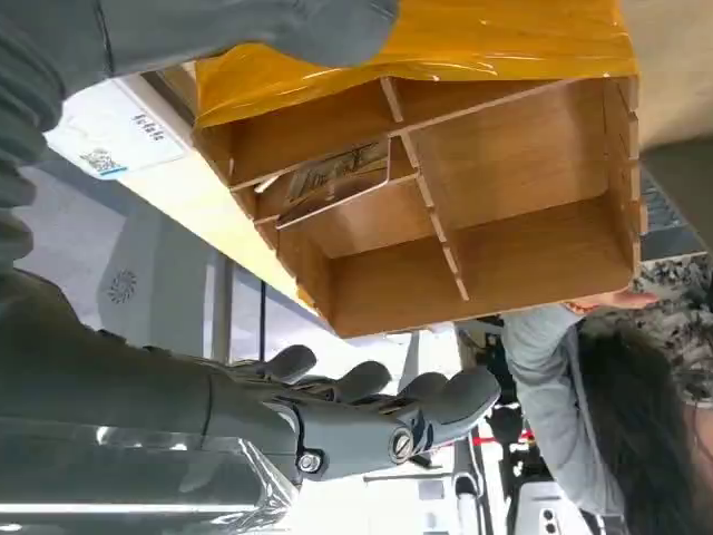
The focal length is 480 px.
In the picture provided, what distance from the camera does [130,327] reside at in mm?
1177

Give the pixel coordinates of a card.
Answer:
(335, 174)

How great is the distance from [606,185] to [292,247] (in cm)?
19.7

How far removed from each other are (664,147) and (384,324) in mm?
271

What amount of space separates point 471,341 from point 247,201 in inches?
80.61

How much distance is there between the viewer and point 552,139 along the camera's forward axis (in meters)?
0.271

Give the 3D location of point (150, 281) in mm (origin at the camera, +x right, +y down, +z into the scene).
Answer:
(-513, 35, 1195)

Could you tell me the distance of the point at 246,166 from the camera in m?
0.254

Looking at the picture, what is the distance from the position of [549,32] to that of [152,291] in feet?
3.807

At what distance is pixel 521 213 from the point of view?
0.312 metres

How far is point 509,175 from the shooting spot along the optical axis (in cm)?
29.0

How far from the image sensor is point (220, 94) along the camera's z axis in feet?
0.765

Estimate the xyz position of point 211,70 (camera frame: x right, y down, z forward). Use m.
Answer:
(-0.072, -0.098, 0.239)

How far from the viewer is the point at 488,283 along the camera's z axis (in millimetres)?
305

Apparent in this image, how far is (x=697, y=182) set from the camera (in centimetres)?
33.8

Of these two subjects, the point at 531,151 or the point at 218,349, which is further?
the point at 218,349

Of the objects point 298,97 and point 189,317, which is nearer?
point 298,97
